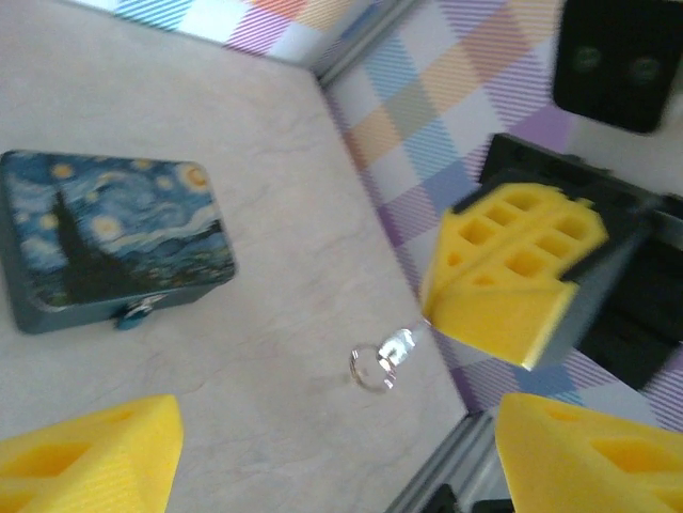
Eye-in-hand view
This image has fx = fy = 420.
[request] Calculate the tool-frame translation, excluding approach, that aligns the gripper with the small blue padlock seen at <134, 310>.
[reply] left: 17.5 cm and down: 12.9 cm
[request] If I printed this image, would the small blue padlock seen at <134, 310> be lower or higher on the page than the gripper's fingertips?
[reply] higher
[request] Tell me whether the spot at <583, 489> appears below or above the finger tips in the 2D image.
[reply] below
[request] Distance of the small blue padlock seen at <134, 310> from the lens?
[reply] 36.4 cm
